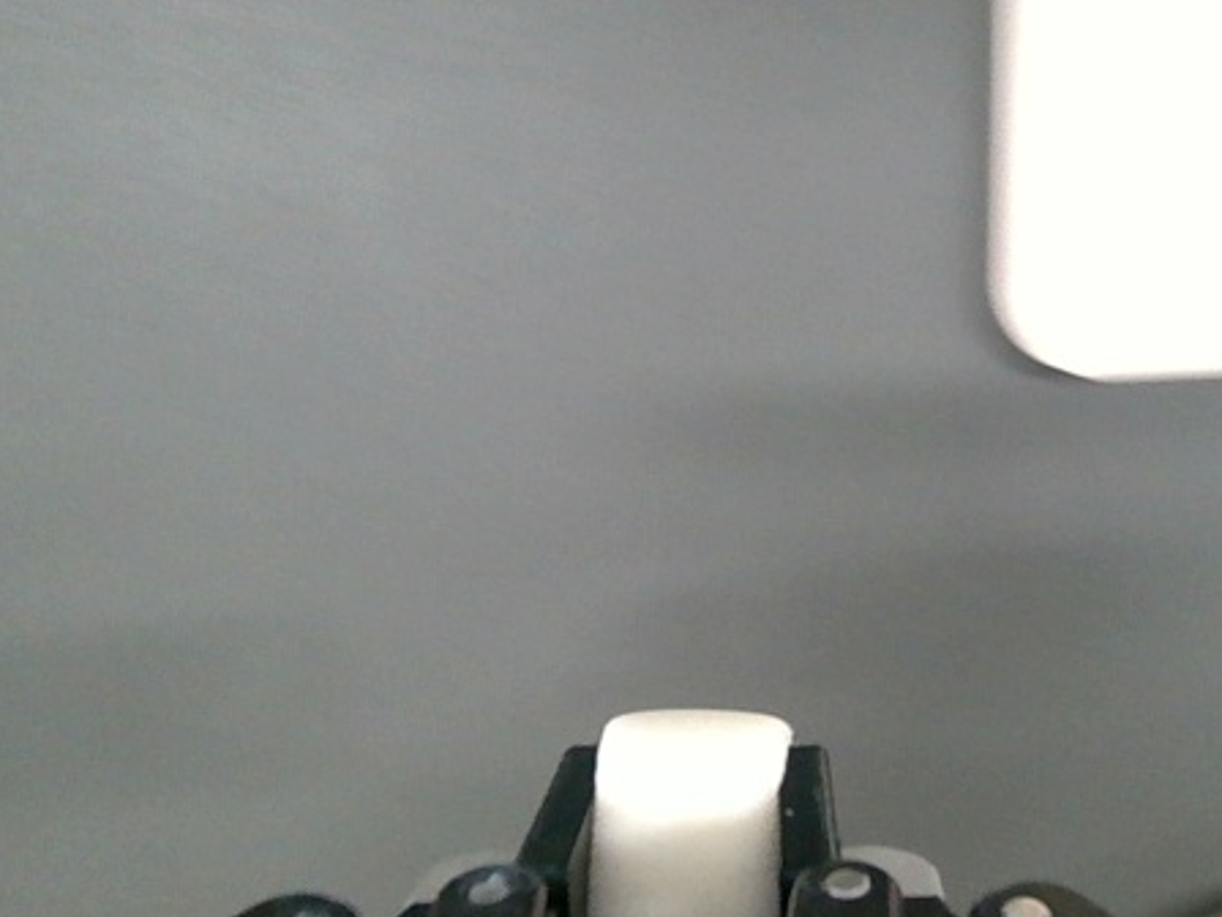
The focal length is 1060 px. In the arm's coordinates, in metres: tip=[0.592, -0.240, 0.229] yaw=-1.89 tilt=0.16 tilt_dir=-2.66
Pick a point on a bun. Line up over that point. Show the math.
Bun: at (694, 836)
Going straight down, the gripper lands at: (697, 853)
Error right in the picture: about -0.002 m
Error up in the picture: about 0.021 m
Picture right, in the arm's axes = (cos(yaw), sin(yaw)) = (cos(-1.89), sin(-1.89)) = (-0.314, -0.949)
Picture up, in the arm's axes = (-sin(yaw), cos(yaw)) = (0.949, -0.314)
Move = error right * picture right + error up * picture up = -0.002 * (-0.314, -0.949) + 0.021 * (0.949, -0.314) = (0.021, -0.005) m
Target = tip + move = (0.592, -0.240) + (0.021, -0.005) = (0.613, -0.245) m
Distance to move = sqrt(0.021^2 + (-0.005)^2) = 0.022 m
Lined up before moving (within 0.02 m)? 0.022 >= 0.02, so no
